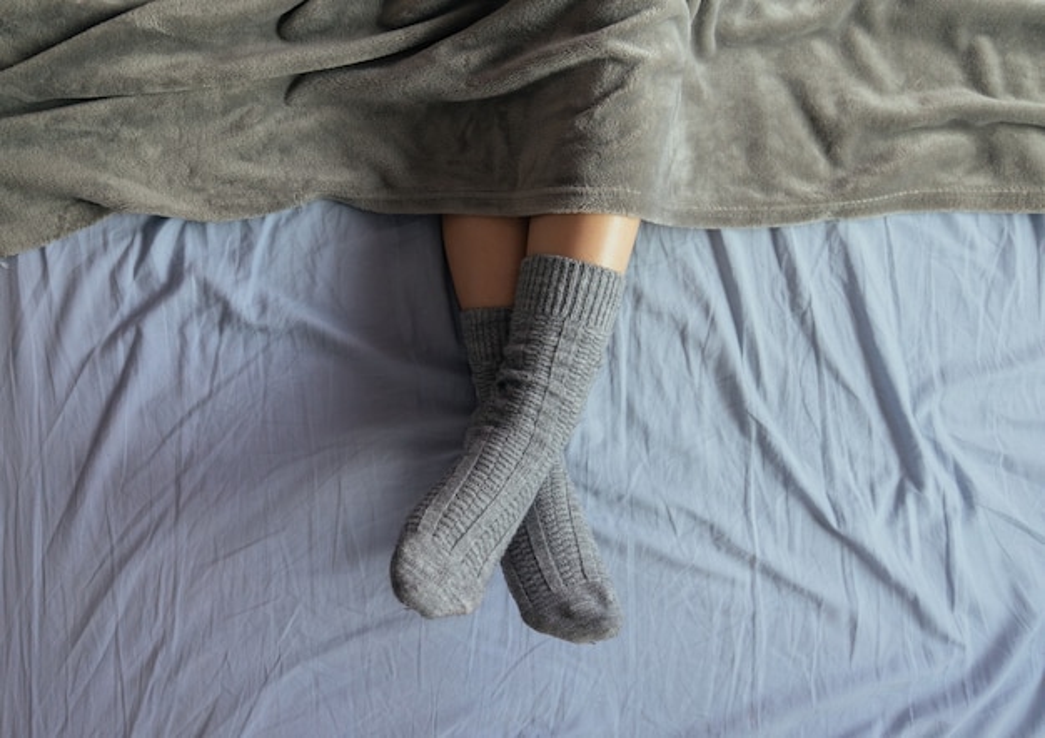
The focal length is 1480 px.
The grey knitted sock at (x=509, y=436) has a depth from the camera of 1.30 m.
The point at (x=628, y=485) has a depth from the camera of 1.40 m.
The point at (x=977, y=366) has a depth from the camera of 1.44 m.
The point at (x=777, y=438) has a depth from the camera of 1.41 m.
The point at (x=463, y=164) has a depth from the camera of 1.41 m.
